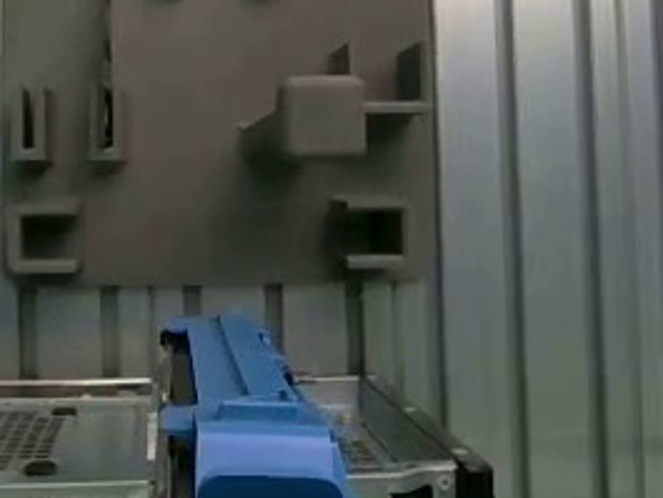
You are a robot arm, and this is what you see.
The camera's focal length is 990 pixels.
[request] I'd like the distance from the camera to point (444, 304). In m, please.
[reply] ~0.504 m
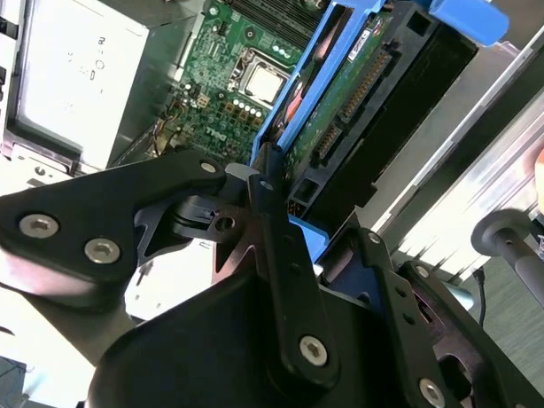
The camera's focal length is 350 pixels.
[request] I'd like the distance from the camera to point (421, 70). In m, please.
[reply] ~0.110 m
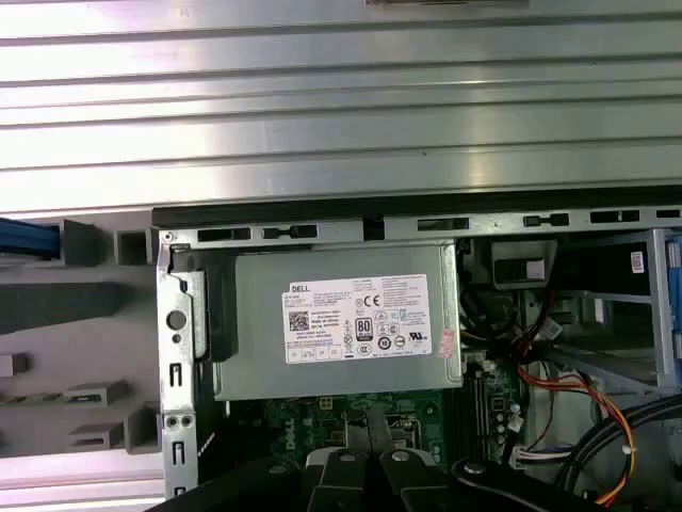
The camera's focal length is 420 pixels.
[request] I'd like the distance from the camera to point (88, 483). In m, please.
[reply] ~0.369 m
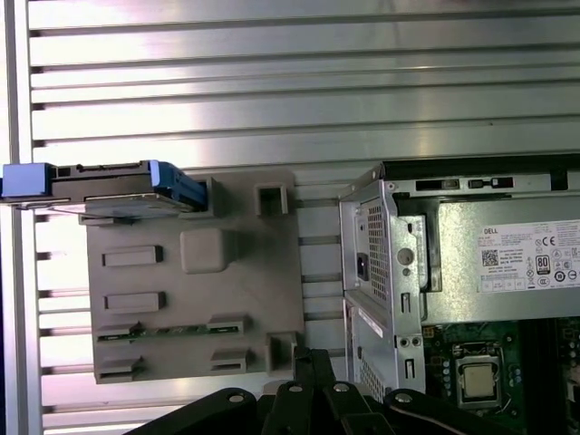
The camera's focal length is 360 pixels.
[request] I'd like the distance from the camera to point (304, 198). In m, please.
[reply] ~0.381 m
